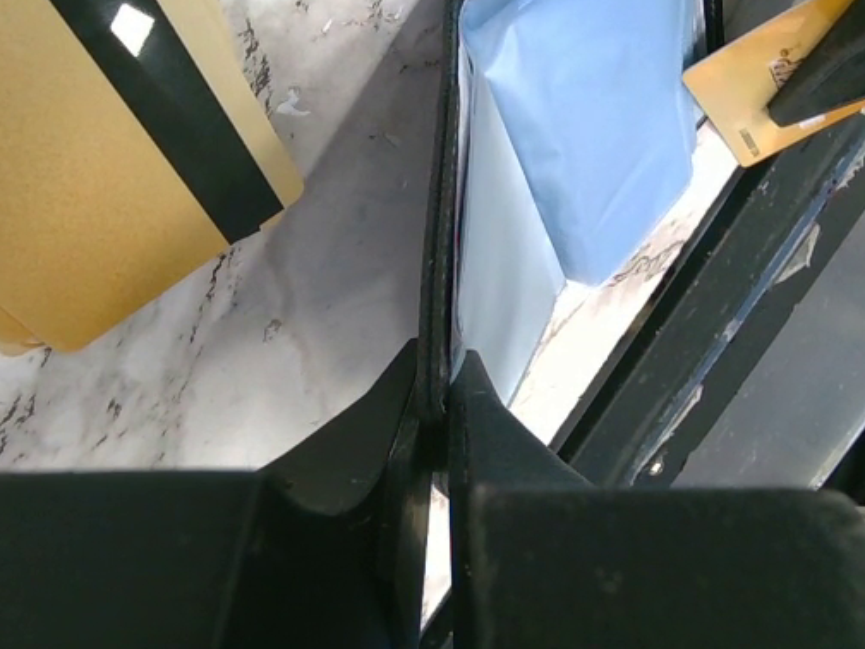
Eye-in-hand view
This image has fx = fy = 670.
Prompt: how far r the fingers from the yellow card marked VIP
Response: roughly 13.0 cm

